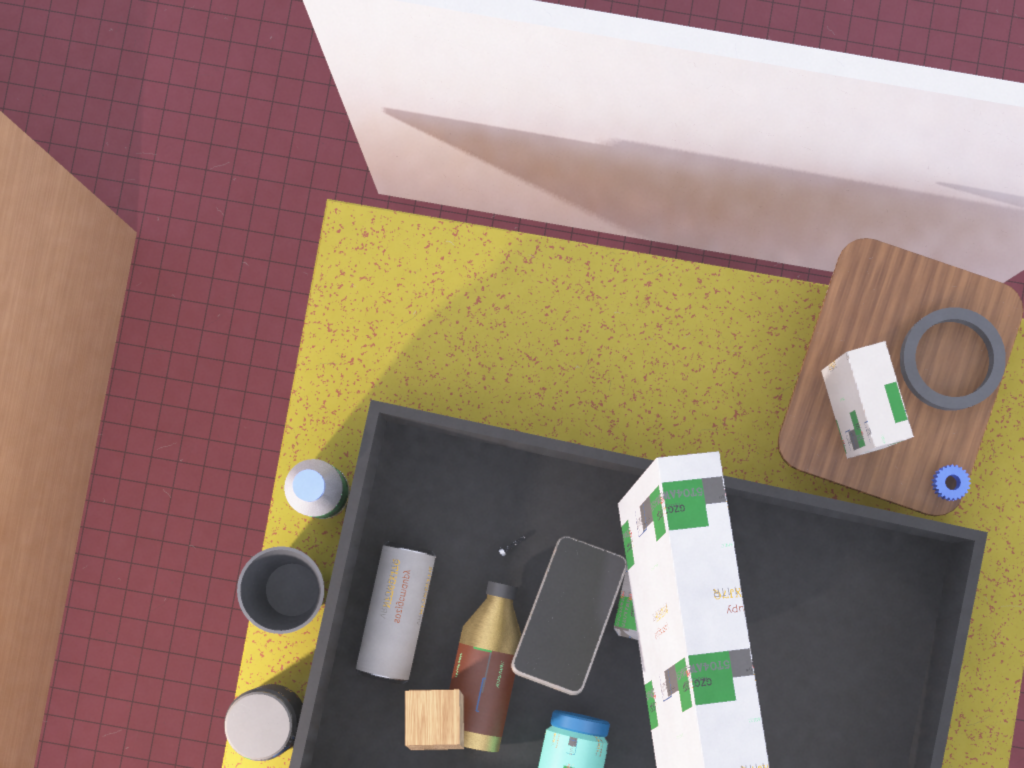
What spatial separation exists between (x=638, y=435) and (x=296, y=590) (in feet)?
1.237

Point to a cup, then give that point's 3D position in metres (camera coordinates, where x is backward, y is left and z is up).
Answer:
(280, 590), at (-2.205, 0.232, -0.207)

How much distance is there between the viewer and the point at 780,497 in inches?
82.41

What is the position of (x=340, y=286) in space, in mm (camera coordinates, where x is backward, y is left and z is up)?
(-2236, 174, 99)

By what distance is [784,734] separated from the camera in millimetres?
2189

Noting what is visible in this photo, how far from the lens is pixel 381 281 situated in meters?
2.236

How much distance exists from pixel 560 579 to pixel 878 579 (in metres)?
0.334

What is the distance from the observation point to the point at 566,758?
6.981ft

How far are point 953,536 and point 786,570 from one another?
18.6cm

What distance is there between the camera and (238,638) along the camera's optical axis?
9.225 ft

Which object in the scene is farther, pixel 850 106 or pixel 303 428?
pixel 303 428

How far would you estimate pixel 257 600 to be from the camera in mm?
2164

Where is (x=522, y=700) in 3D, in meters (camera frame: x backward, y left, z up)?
(-2.194, -0.010, -0.315)

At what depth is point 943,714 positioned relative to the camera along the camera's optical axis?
2.073m

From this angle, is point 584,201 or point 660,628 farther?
point 584,201

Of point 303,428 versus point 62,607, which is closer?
point 303,428

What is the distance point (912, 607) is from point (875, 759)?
155 millimetres

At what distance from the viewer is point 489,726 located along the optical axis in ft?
7.010
